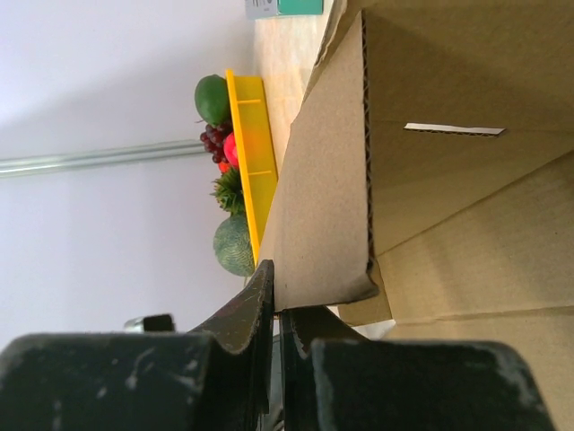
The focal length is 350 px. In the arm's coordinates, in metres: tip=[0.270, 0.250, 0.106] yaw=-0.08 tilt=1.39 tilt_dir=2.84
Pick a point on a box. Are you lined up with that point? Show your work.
Box: pixel (443, 215)
Going straight down, the gripper lands at: (473, 240)
Offset right in the image ≈ -0.020 m
Offset up in the image ≈ -0.001 m
Image right, in the arm's axes = (cos(yaw), sin(yaw)) = (cos(-0.08), sin(-0.08)) = (0.997, -0.080)
Image up, in the arm's axes = (-sin(yaw), cos(yaw)) = (0.080, 0.997)
Move = offset right × image right + offset up × image up = -0.020 × (0.997, -0.080) + (-0.001) × (0.080, 0.997) = (-0.020, 0.001) m
Goal = tip + move = (0.270, 0.250) + (-0.020, 0.001) = (0.250, 0.251) m
Distance to move = √((-0.020)² + 0.001²) = 0.02002 m
Lined up (within 0.02 m)? 0.02002 ≥ 0.02, so no
